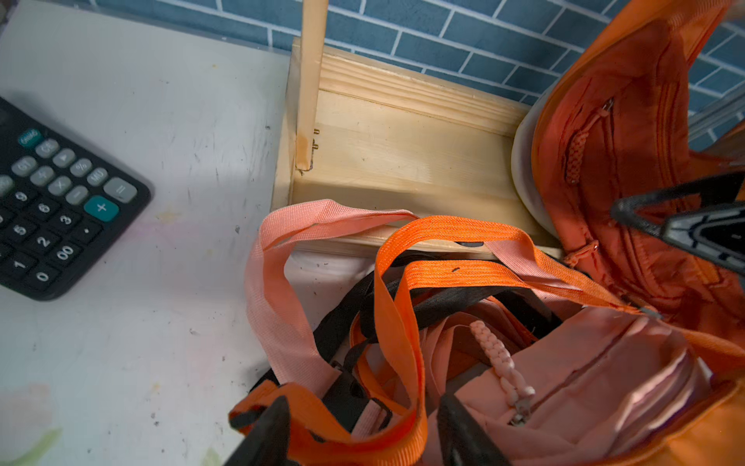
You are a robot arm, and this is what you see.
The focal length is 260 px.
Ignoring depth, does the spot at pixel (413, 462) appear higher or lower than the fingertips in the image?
lower
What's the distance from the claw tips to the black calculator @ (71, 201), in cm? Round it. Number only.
29
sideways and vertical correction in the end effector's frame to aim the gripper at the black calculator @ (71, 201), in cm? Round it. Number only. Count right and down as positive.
-25, -2
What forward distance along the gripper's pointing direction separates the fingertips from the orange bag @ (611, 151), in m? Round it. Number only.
0.24
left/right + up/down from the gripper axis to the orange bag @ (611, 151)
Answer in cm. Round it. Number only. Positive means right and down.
28, -5
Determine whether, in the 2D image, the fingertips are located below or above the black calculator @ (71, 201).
below
